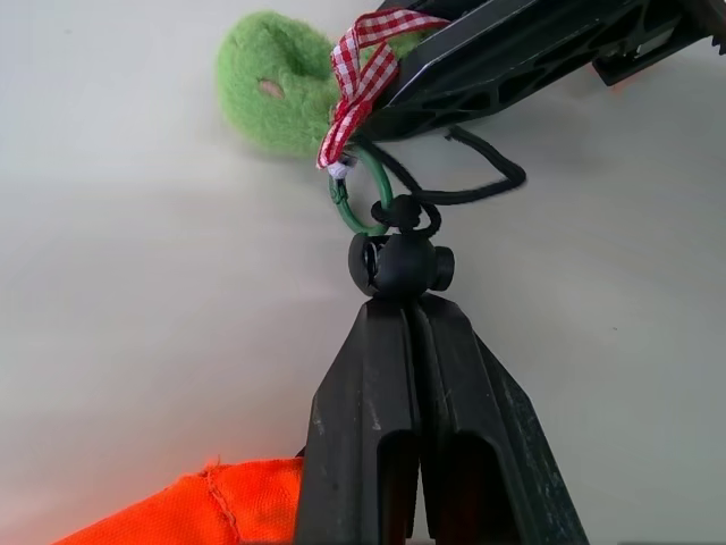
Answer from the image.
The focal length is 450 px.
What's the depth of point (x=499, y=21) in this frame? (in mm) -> Close to 93 millimeters.
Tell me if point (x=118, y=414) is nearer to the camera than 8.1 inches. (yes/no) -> Yes
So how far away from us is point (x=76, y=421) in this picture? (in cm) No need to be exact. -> 9 centimeters, roughly.
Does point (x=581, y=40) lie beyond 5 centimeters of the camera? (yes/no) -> Yes
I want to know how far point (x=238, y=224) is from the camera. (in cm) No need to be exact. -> Somewhere near 11 centimeters.
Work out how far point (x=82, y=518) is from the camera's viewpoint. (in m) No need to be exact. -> Somewhere near 0.08 meters.
